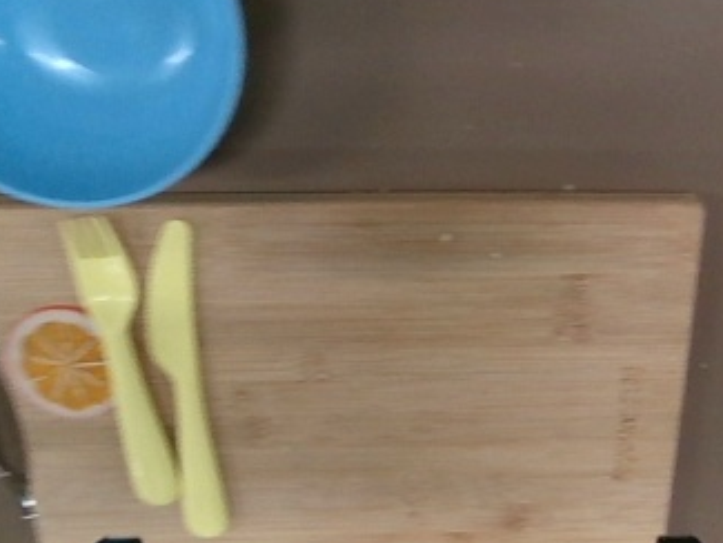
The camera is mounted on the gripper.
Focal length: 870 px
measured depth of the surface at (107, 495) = 459 mm
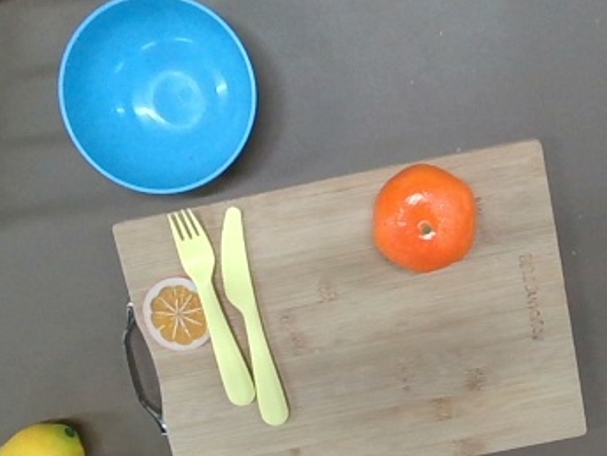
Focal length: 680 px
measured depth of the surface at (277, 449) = 548 mm
